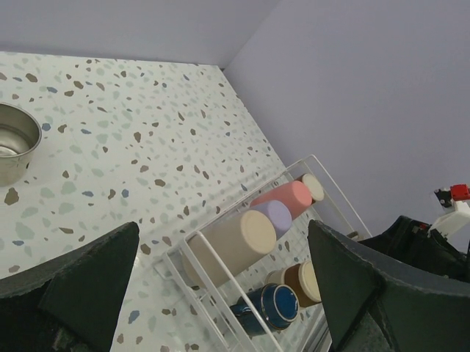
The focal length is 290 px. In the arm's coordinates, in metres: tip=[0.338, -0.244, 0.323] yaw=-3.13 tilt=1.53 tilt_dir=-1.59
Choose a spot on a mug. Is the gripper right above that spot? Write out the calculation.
Mug: pixel (275, 301)
Where the gripper would land: (81, 329)
Offset right in the picture: about 0.210 m
Offset up in the picture: about 0.041 m
Picture right, in the arm's axes = (cos(yaw), sin(yaw)) = (cos(-3.13), sin(-3.13)) = (-1.000, -0.012)
Picture up, in the arm's axes = (-sin(yaw), cos(yaw)) = (0.012, -1.000)
Move = offset right * picture right + offset up * picture up = 0.210 * (-1.000, -0.012) + 0.041 * (0.012, -1.000) = (-0.210, -0.044) m
New position = tip + move = (0.338, -0.244) + (-0.210, -0.044) = (0.128, -0.288) m
Distance to move = sqrt((-0.210)^2 + (-0.044)^2) = 0.215 m
Lined up (within 0.02 m)? 0.215 >= 0.02, so no
